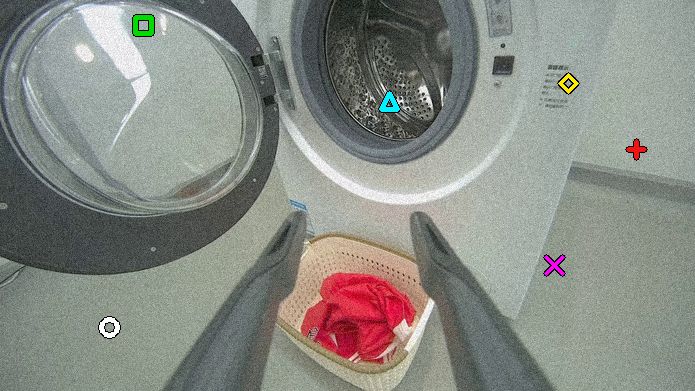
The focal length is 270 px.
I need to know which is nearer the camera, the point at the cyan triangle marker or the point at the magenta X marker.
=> the point at the cyan triangle marker
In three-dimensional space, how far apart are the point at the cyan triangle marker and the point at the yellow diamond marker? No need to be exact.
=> 294 millimetres
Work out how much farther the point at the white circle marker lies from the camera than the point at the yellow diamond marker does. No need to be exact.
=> 376 millimetres
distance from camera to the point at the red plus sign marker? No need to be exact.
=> 720 millimetres
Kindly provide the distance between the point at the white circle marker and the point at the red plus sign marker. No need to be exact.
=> 1500 millimetres
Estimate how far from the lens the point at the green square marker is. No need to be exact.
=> 247 millimetres
